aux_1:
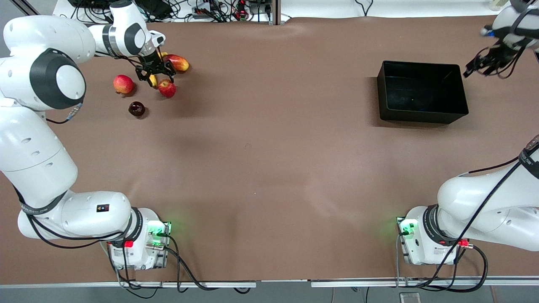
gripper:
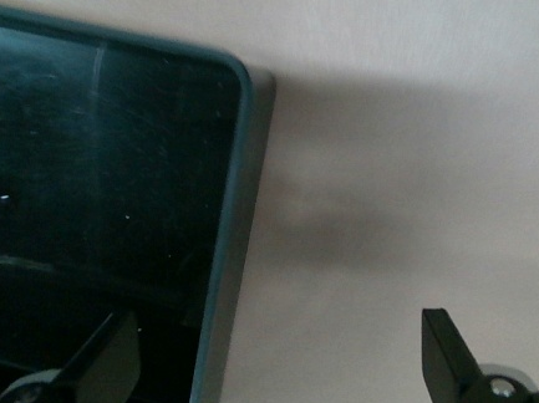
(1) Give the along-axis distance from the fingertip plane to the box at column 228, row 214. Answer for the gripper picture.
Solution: Looks like 6.8 cm.
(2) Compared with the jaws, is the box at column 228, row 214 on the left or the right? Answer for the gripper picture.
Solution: Left, as far as I can tell.
